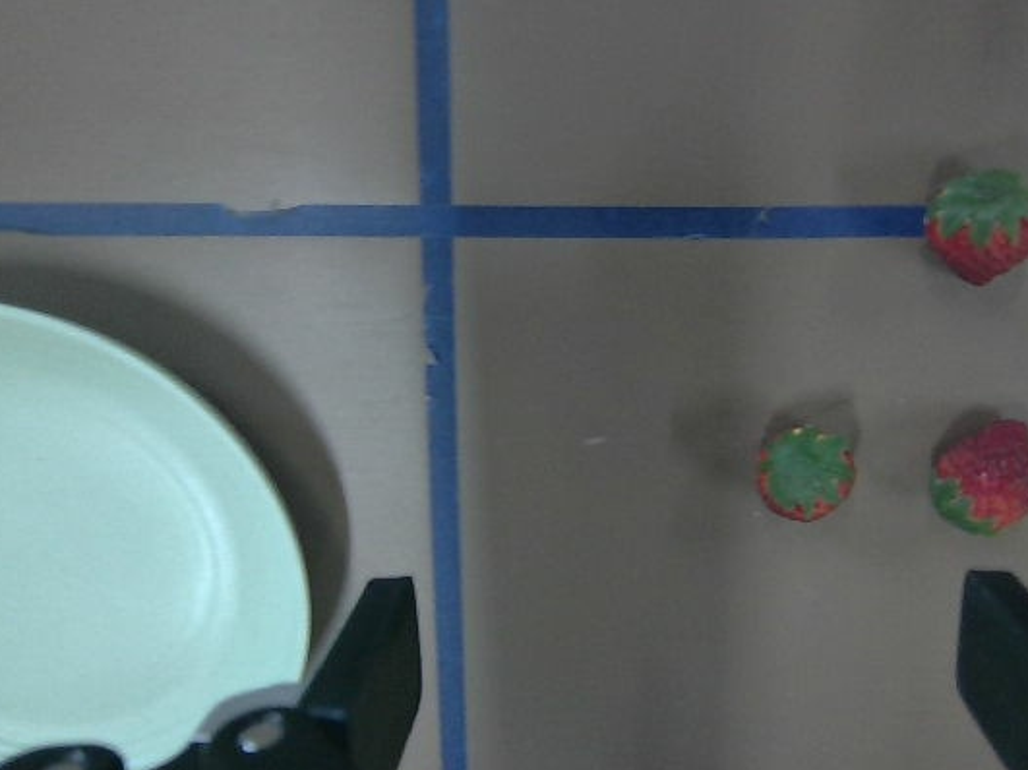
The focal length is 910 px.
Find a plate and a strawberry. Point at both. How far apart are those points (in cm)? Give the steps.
Plate: pixel (148, 591), depth ≈ 30.6 cm
Strawberry: pixel (982, 223), depth ≈ 25.4 cm
Offset across the image ≈ 28.6 cm
Depth offset = 30.6 - 25.4 = 5.2 cm
Straight-line distance = √(offset across the image² + depth offset²) = √(28.6² + 5.2²) = 29.1 cm
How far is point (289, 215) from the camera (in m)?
0.272
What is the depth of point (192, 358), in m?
0.285
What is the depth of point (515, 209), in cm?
27.5
